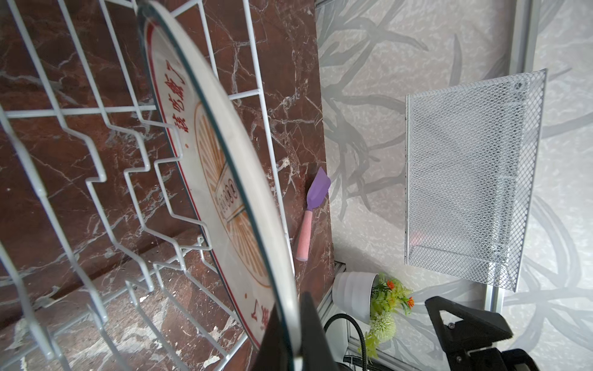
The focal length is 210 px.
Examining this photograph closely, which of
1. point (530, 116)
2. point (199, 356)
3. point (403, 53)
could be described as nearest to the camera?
point (199, 356)

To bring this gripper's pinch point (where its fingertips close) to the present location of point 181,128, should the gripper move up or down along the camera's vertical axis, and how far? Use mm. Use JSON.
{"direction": "up", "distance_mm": 92}

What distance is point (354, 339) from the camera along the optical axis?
0.74 m

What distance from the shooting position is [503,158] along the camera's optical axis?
0.40 m

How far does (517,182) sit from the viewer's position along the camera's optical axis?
15.46 inches

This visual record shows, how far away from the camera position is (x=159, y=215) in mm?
232

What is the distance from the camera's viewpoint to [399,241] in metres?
0.58

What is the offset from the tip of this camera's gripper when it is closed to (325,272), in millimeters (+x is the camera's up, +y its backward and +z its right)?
(-180, -490, 83)

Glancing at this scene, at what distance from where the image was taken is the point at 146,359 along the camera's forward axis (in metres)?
0.23

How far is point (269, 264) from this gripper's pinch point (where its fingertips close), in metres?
0.04

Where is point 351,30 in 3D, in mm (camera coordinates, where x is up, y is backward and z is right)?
(360, -519, 138)

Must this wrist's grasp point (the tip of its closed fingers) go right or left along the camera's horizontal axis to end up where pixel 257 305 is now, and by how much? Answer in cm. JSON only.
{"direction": "left", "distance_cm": 2.5}

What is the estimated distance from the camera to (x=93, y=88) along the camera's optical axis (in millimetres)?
182

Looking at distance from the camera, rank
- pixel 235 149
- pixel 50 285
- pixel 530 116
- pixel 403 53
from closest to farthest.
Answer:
pixel 235 149, pixel 50 285, pixel 530 116, pixel 403 53

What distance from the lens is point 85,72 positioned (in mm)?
178

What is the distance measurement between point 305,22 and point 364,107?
0.23 metres

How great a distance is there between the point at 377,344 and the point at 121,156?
2.101 ft

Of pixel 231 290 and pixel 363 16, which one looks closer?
pixel 231 290

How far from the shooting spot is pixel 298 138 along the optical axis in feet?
1.47

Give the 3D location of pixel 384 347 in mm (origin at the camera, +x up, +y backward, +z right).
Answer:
(-512, -703, 299)

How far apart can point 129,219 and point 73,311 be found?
0.262ft

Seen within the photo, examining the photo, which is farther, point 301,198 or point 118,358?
point 301,198

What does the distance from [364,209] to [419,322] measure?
350 millimetres

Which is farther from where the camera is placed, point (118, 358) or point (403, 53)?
point (403, 53)

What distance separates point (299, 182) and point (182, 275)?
27.2 centimetres

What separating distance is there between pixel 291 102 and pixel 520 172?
17.71 inches

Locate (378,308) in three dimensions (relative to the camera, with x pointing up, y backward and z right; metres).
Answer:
(-0.297, -0.537, 0.215)
